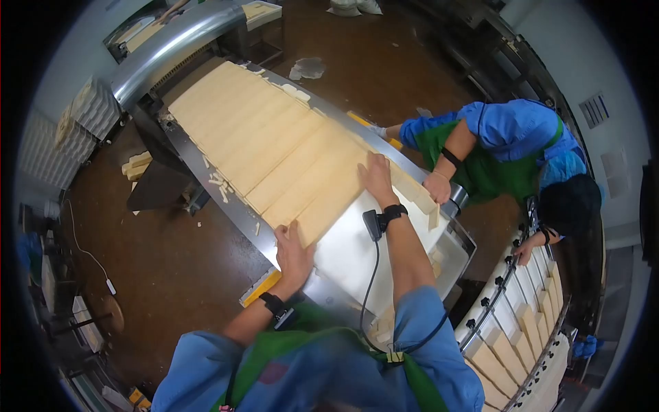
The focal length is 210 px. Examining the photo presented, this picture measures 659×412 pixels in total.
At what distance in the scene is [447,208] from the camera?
0.652m

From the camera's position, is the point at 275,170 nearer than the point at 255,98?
Yes

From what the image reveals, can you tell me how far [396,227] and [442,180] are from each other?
317 millimetres

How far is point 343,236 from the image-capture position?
618 mm

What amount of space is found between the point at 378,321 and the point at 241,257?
1.233 metres

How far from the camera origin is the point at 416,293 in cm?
32.5

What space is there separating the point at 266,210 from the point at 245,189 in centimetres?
9.7

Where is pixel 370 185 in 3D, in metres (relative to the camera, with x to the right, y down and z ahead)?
(0.090, -0.073, 0.552)

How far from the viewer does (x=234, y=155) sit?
1.990 feet

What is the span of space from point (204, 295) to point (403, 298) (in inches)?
65.29

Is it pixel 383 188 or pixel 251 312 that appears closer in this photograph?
pixel 251 312

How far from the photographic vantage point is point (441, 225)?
2.099 ft

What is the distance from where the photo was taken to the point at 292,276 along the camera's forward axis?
1.540ft

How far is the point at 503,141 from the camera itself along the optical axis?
0.486 metres

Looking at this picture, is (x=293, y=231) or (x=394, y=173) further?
(x=394, y=173)

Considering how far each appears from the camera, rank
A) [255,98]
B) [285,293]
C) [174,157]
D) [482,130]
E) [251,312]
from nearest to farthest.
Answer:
[251,312]
[285,293]
[482,130]
[255,98]
[174,157]

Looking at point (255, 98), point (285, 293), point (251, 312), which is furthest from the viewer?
point (255, 98)

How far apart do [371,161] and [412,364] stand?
49.9 centimetres

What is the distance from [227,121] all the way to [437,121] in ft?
3.256

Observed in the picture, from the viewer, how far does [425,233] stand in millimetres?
644

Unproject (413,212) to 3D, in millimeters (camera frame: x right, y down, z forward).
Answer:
(252, -2, 660)

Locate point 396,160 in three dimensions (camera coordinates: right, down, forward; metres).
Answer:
(0.215, -0.190, 0.722)

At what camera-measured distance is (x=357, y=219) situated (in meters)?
0.632
